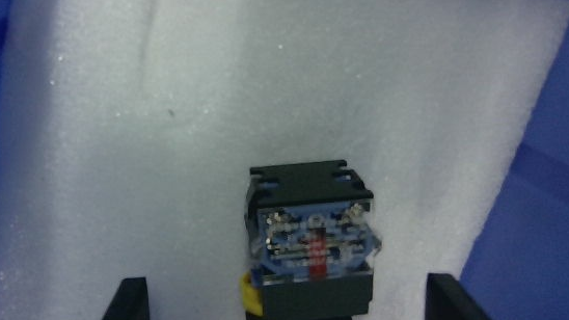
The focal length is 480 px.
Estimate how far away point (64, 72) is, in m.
0.16
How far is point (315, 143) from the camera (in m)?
0.18
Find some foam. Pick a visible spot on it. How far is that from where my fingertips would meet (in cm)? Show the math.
Where the fingertips would meet: pixel (283, 290), depth ≈ 16.0 cm
Foam: pixel (207, 31), depth ≈ 16.5 cm
Forward = object depth - fingertip depth = 16.5 - 16.0 = 0.5 cm
Right of the fingertips ≈ -2.6 cm
Down from the fingertips ≈ -8.7 cm
Total distance = √(forward² + right² + down²) = √(0.5² + (-2.6)² + (-8.7)²) = 9.1 cm
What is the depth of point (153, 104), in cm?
16.9
